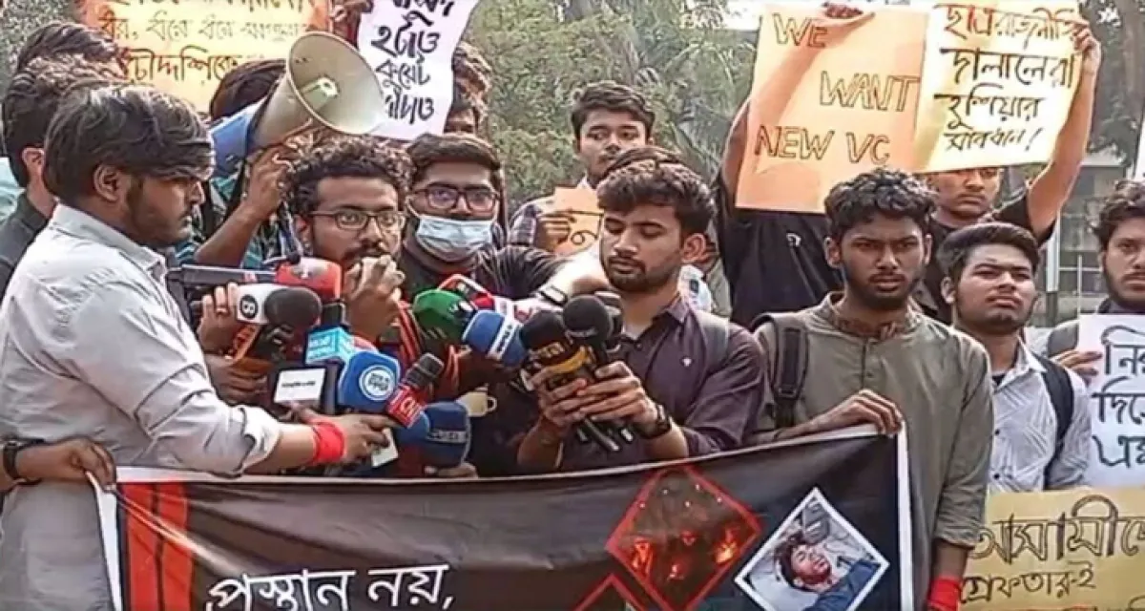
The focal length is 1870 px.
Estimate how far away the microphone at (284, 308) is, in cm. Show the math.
Edges: (237, 300), (321, 311)
True size across the view ~ 17.6 cm
Size in pixels = sqrt((321 - 237)**2 + (311 - 300)**2) = 85 px
Distance = focal length * true size / size in pixels = 1870 * 17.6 / 85 = 387.2 cm
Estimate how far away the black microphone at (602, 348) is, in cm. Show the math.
Edges: (592, 293), (605, 436)
True size across the view ~ 30.8 cm
Size in pixels = sqrt((605 - 592)**2 + (436 - 293)**2) = 144 px
Distance = focal length * true size / size in pixels = 1870 * 30.8 / 144 = 400.0 cm
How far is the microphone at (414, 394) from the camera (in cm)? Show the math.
Edges: (436, 356), (396, 424)
True size across the view ~ 17.4 cm
Size in pixels = sqrt((436 - 396)**2 + (424 - 356)**2) = 79 px
Distance = focal length * true size / size in pixels = 1870 * 17.4 / 79 = 411.9 cm
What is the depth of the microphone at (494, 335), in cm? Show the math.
Edges: (465, 327), (526, 355)
True size across the view ~ 14.9 cm
Size in pixels = sqrt((526 - 465)**2 + (355 - 327)**2) = 67 px
Distance = focal length * true size / size in pixels = 1870 * 14.9 / 67 = 415.9 cm
